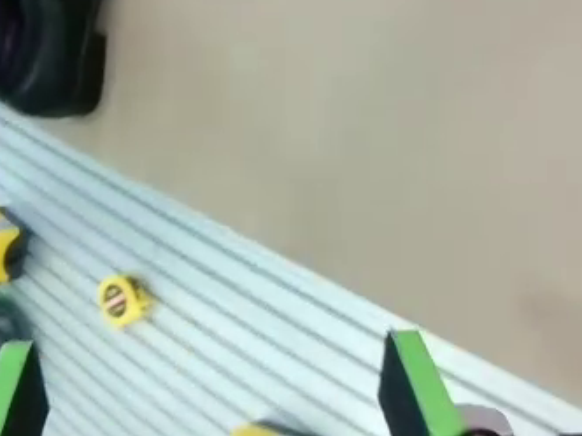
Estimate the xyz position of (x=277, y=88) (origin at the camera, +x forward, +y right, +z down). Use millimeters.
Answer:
(435, -8, -90)

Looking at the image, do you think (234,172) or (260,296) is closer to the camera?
(234,172)

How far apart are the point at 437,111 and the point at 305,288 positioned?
10.36 inches

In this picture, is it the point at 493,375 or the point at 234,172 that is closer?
the point at 234,172

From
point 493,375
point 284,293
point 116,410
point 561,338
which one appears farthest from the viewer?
point 116,410

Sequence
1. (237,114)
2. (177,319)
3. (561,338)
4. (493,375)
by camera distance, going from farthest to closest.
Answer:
(177,319) > (493,375) > (237,114) > (561,338)

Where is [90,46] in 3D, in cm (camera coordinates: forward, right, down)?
(49.2, -16.4, -14.1)

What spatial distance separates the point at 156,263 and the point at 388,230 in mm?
361

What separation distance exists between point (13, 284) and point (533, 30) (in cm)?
76.1

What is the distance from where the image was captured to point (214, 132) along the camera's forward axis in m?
0.467

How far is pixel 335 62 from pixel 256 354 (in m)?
0.330

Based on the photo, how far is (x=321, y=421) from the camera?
0.596 meters

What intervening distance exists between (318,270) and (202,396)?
0.310 metres

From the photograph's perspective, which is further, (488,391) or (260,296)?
(260,296)

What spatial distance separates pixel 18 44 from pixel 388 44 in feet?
0.968

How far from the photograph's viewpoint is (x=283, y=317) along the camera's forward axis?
2.009ft

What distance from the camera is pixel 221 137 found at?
1.524 feet

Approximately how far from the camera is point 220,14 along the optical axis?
0.455m

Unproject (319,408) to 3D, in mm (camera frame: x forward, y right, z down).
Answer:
(597, 31, 184)

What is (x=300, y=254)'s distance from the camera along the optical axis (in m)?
0.438

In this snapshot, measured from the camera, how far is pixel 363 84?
40.3cm

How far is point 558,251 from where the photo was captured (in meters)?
0.347

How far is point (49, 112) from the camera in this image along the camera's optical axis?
491 mm
